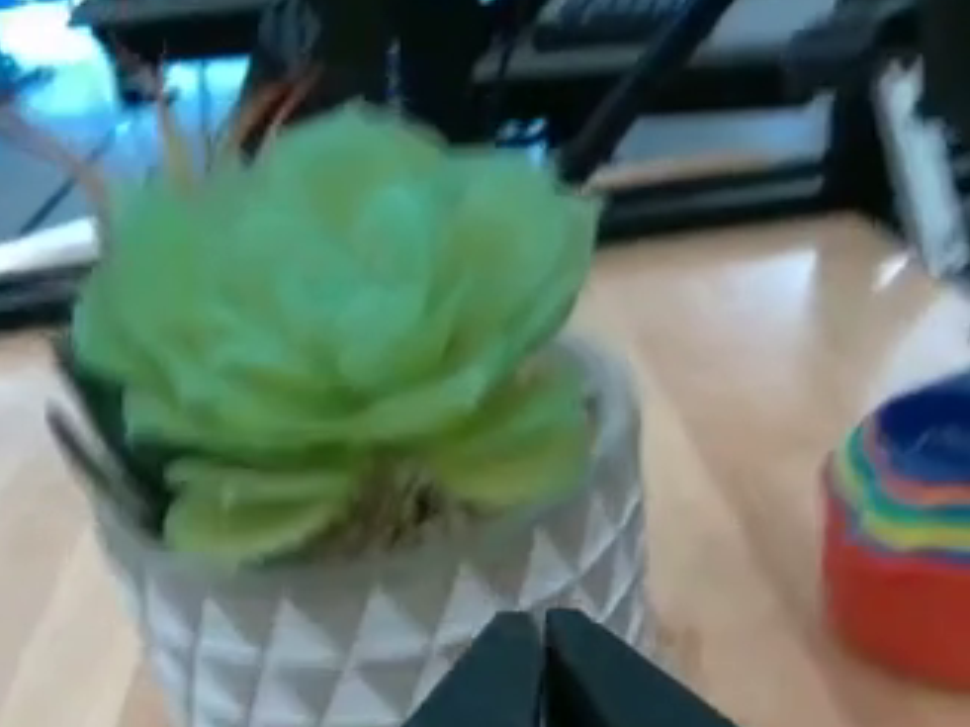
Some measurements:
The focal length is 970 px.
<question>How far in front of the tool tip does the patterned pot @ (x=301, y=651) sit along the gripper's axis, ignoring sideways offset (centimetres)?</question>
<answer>6.6 centimeters from the fingertips.</answer>
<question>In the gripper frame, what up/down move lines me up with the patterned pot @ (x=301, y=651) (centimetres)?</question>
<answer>Move 3.4 centimeters down.</answer>
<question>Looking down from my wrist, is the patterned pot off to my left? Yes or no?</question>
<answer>Yes</answer>
